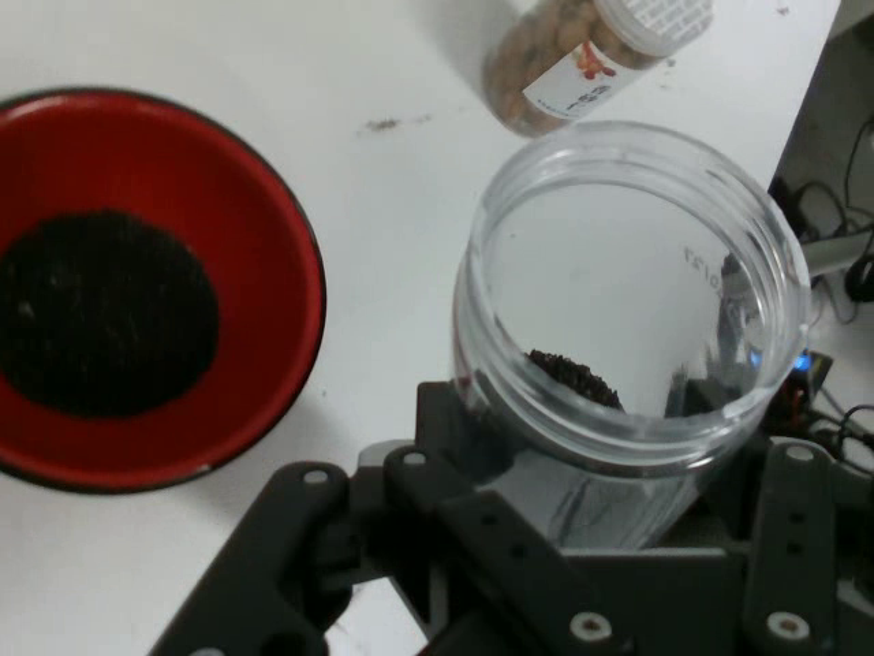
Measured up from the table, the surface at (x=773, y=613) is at 309 millimeters.
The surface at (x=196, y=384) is 15 millimeters above the table.
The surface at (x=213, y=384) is 21 millimeters above the table.
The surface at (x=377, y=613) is 0 millimeters above the table.
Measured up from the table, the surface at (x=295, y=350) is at 61 millimeters.
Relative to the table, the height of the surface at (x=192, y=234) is 16 millimeters.
